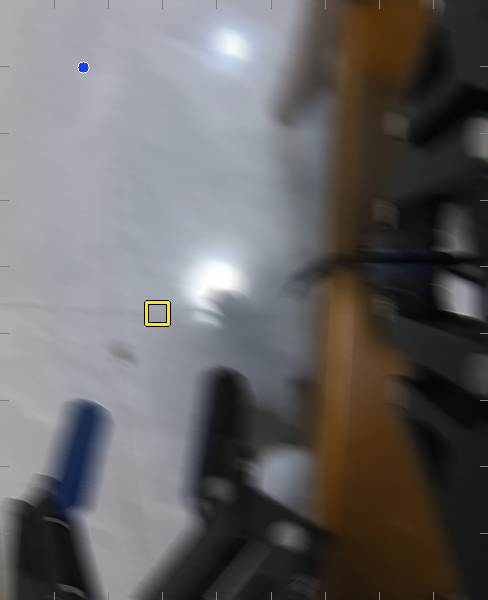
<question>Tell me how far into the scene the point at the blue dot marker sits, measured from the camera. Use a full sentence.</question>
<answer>The range from the camera to the point at the blue dot marker is 56.2 centimetres.</answer>
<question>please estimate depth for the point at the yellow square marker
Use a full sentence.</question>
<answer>The z-distance from the camera to the point at the yellow square marker is 59.0 centimetres.</answer>
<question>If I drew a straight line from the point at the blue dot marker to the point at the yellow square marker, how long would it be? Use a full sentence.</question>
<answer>Measured point to point, the point at the blue dot marker and the point at the yellow square marker are 43.7 centimetres apart.</answer>
